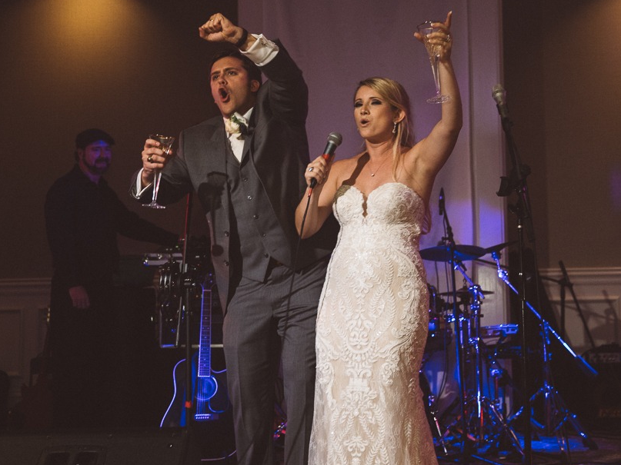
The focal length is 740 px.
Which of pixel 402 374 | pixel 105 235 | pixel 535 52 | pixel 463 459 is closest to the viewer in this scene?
pixel 402 374

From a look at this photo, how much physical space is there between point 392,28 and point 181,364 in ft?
9.62

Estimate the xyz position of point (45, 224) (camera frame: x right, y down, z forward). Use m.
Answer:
(-2.30, -0.07, 6.54)

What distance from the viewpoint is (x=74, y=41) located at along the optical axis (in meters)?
6.58

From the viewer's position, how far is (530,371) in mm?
5520

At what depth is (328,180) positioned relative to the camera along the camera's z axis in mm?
3267

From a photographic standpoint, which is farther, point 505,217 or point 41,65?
point 41,65

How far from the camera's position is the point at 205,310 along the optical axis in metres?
4.46

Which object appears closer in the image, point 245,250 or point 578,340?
point 245,250

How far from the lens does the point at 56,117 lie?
653 cm

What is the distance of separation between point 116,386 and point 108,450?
248cm

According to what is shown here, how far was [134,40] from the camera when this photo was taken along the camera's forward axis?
21.5 ft

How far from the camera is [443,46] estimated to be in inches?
110

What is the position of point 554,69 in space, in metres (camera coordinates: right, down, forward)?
(2.12, -1.42, 6.37)

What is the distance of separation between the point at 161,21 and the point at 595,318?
14.9ft

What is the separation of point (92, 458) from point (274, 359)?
0.85 metres

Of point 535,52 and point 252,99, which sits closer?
point 252,99

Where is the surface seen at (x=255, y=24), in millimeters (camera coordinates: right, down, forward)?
(-423, -1596, 5690)

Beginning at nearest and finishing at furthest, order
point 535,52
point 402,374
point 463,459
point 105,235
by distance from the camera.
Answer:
point 402,374 < point 463,459 < point 105,235 < point 535,52

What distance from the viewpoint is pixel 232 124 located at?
3.16 m

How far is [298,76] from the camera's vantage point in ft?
10.2

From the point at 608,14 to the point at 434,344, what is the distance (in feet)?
11.3

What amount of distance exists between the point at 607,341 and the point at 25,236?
198 inches
